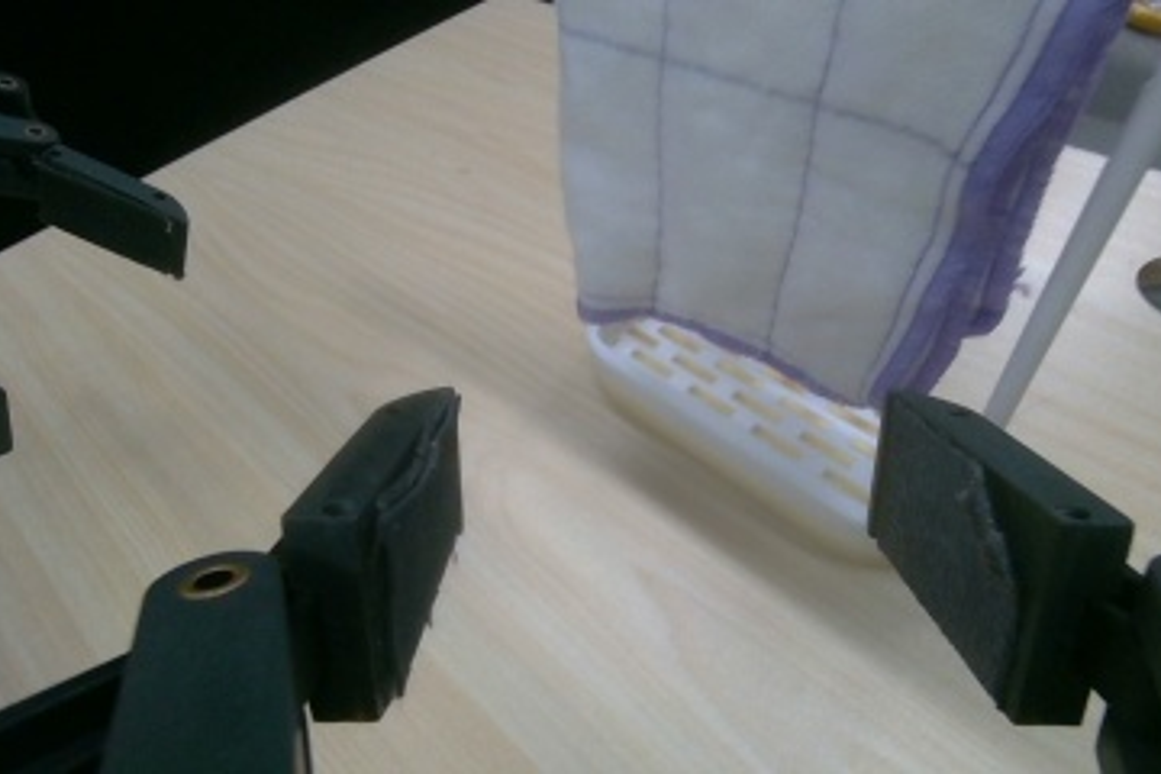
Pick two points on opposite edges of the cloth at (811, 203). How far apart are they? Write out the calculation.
True size ≈ 13.1 cm
Edges: (565, 203), (1036, 203)
Apparent size = 1036 − 565 = 471 px
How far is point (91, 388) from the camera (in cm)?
34.4
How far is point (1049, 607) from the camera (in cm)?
6.8
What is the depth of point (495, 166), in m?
0.43
